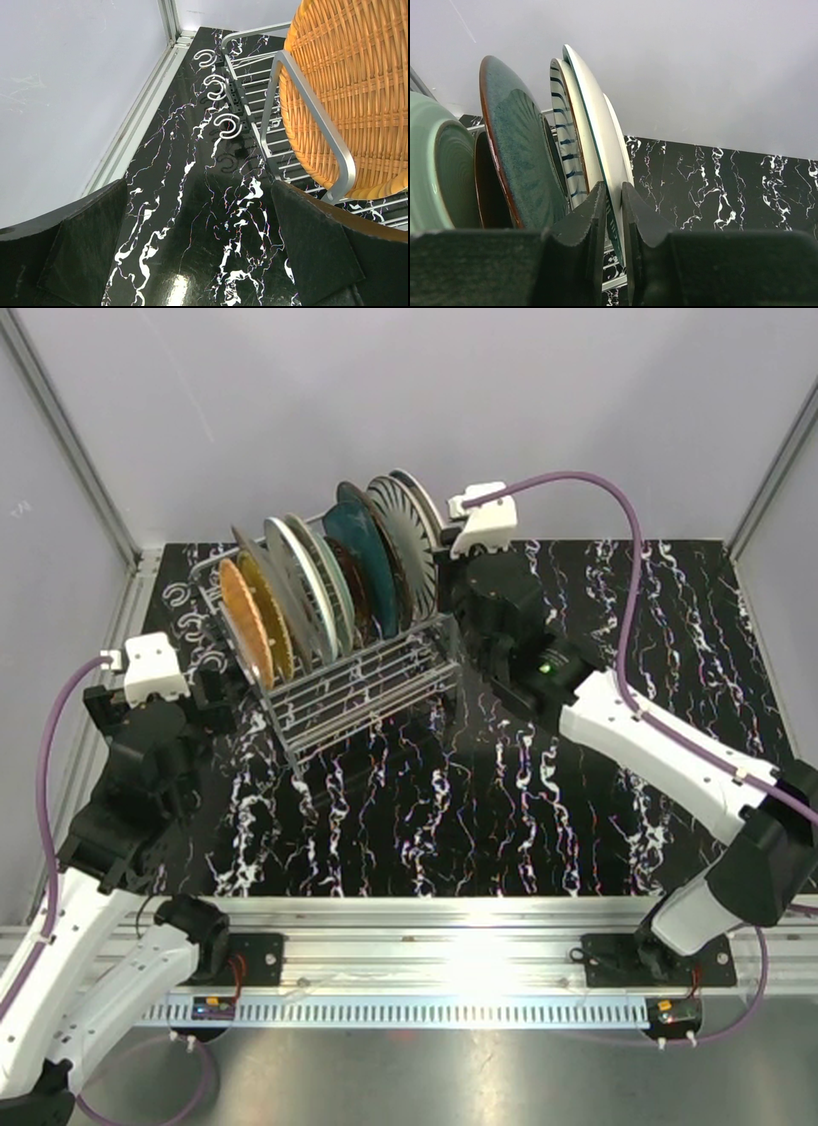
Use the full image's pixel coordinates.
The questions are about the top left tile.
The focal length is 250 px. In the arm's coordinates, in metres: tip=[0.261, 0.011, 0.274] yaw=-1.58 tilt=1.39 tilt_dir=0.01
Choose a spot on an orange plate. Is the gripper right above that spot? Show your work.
Orange plate: pixel (351, 95)
Where the gripper would land: (217, 255)
Offset right in the picture ≈ 0.114 m
Offset up in the picture ≈ 0.079 m
Picture right, in the arm's axes = (cos(yaw), sin(yaw)) = (cos(-1.58), sin(-1.58)) = (-0.009, -1.000)
Picture up, in the arm's axes = (-sin(yaw), cos(yaw)) = (1.000, -0.009)
Move = offset right × picture right + offset up × picture up = 0.114 × (-0.009, -1.000) + 0.079 × (1.000, -0.009) = (0.078, -0.115) m
New position = tip + move = (0.261, 0.011) + (0.078, -0.115) = (0.339, -0.104) m
Length of the move = √(0.078² + (-0.115)²) = 0.139 m
Lined up (within 0.02 m)? 0.139 ≥ 0.02, so no
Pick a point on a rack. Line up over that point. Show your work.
Rack: pixel (324, 122)
Where the gripper would land: (217, 255)
Offset right in the picture ≈ 0.092 m
Offset up in the picture ≈ 0.061 m
Picture right, in the arm's axes = (cos(yaw), sin(yaw)) = (cos(-1.58), sin(-1.58)) = (-0.009, -1.000)
Picture up, in the arm's axes = (-sin(yaw), cos(yaw)) = (1.000, -0.009)
Move = offset right × picture right + offset up × picture up = 0.092 × (-0.009, -1.000) + 0.061 × (1.000, -0.009) = (0.060, -0.093) m
New position = tip + move = (0.261, 0.011) + (0.060, -0.093) = (0.321, -0.082) m
Length of the move = √(0.060² + (-0.093)²) = 0.111 m
Lined up before the move (within 0.02 m)? 0.111 ≥ 0.02, so no
